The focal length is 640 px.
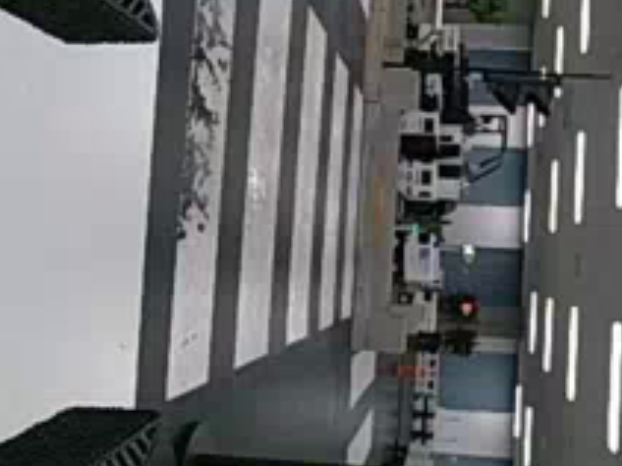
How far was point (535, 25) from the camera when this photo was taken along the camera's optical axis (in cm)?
1158.5

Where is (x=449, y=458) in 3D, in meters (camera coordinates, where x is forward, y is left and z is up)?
(13.708, -3.032, -4.911)

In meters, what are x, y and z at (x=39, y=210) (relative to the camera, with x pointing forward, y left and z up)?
(0.547, 0.215, 0.018)

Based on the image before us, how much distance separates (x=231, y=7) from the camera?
9.639ft

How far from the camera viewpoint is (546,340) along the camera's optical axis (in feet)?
33.725

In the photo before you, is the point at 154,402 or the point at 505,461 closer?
the point at 154,402

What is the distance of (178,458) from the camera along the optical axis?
266.8 cm

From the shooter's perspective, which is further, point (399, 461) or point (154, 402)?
point (399, 461)

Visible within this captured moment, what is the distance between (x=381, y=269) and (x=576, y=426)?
3196 mm

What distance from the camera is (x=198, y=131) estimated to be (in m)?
2.688

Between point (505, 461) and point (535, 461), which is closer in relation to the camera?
point (535, 461)

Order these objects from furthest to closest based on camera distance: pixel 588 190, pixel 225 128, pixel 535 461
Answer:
pixel 535 461 > pixel 588 190 > pixel 225 128

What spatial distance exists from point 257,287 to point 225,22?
140.4cm

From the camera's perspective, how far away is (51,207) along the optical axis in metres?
0.560

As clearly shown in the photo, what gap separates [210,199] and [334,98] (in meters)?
2.537

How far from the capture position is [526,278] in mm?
12953

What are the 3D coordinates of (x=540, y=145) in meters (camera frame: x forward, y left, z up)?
(11.889, -4.450, 1.683)

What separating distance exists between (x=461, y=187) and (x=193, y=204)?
8.043 m

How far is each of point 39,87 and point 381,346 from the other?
6325 mm

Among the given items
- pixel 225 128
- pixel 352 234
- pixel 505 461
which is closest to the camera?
pixel 225 128

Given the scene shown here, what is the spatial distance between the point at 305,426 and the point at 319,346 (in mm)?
648

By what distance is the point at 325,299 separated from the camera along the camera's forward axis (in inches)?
208.44

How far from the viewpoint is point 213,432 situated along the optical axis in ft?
9.942
